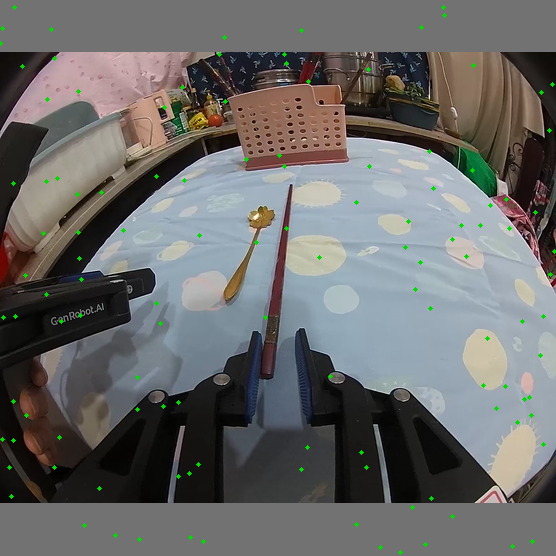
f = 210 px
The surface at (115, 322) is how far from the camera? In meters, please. 0.077 meters
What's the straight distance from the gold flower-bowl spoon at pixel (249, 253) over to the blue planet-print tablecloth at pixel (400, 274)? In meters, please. 0.128 meters
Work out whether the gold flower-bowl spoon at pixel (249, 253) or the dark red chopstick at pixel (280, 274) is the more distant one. the gold flower-bowl spoon
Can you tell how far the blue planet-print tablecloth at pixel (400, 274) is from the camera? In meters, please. 0.148 meters
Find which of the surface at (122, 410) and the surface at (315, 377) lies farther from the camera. the surface at (122, 410)
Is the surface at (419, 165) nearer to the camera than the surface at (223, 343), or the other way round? the surface at (223, 343)
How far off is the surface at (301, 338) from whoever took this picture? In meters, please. 0.108 meters
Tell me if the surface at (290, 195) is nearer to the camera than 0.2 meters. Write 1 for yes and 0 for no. 0
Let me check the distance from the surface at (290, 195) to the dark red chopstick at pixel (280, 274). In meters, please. 0.127 meters
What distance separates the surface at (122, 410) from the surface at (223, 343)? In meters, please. 0.100 meters
